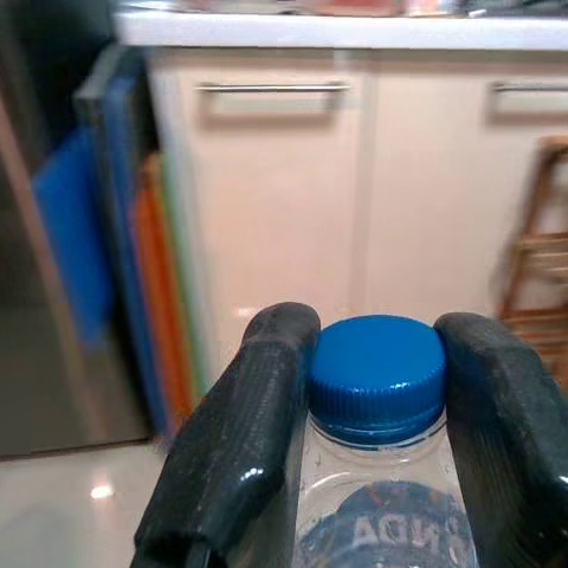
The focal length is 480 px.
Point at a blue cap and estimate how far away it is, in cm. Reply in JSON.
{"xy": [376, 385], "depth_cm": 8.2}
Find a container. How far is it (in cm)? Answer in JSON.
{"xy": [393, 420], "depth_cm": 8.2}
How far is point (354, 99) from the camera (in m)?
0.688
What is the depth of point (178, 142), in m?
0.688
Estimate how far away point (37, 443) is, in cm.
93.7
